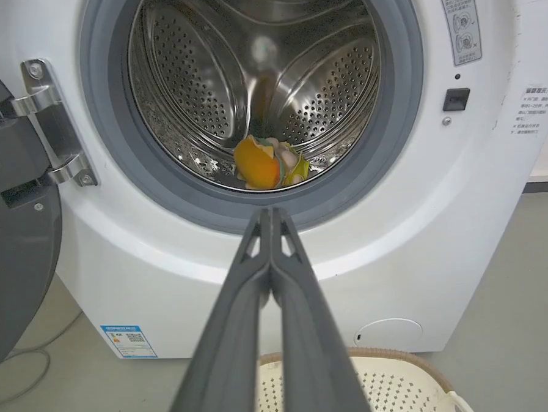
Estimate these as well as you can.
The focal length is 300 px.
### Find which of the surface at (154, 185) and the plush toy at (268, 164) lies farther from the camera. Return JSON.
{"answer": "plush toy at (268, 164)"}

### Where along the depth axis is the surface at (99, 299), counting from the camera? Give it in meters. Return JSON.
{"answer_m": 0.469}

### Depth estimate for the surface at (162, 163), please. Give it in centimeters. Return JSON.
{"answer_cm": 41.2}

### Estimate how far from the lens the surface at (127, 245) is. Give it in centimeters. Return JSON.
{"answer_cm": 40.7}

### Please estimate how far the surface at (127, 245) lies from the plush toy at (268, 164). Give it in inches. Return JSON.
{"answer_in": 11.2}

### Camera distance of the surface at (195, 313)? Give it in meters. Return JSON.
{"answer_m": 0.482}

